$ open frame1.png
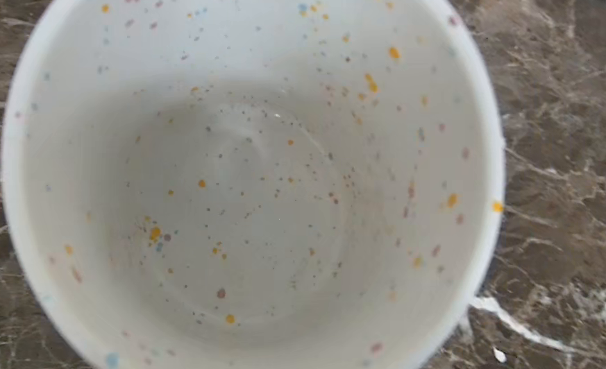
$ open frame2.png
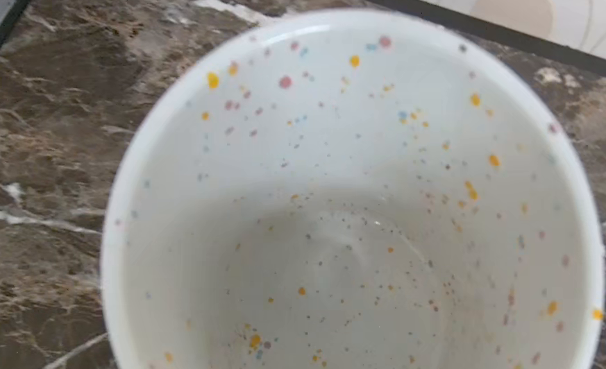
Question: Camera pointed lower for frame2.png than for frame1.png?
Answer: no

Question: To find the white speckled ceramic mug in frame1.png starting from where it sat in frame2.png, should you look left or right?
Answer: left

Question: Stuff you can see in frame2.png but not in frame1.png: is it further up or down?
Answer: up

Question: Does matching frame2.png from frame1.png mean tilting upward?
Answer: yes

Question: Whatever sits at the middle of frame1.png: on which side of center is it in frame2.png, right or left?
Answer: right

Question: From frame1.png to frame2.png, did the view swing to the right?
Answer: no

